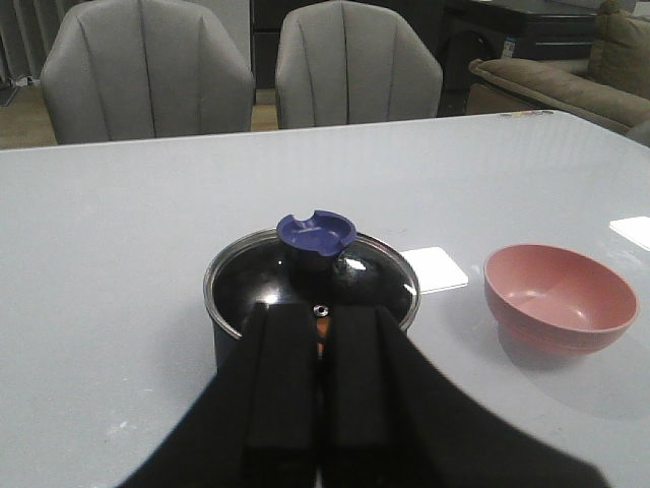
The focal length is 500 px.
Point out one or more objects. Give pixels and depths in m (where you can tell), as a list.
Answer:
- pot [225, 345]
- sofa [570, 75]: 1.537 m
- lid [245, 290]: 0.397 m

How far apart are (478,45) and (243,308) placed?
1.900 m

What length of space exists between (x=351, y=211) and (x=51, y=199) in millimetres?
401

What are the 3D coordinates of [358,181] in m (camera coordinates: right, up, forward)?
(0.049, 0.061, 0.762)

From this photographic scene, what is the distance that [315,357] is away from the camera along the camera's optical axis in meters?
0.094

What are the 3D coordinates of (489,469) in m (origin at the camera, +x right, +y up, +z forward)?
(0.020, -0.030, 0.060)

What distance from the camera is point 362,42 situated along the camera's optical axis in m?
1.343

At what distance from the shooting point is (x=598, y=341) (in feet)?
1.342

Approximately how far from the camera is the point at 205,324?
476 millimetres

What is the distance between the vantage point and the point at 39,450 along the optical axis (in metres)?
0.359

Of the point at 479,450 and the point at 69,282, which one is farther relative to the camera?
the point at 69,282

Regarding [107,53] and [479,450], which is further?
[107,53]

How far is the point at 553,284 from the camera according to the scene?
51.5 cm

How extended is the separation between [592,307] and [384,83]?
100.0 centimetres

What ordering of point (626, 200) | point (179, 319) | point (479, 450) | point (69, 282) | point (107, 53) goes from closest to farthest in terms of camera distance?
point (479, 450) → point (179, 319) → point (69, 282) → point (626, 200) → point (107, 53)

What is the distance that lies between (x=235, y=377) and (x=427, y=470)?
3.4 cm

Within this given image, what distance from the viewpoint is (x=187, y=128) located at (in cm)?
127.8

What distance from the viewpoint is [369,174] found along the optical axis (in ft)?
2.577
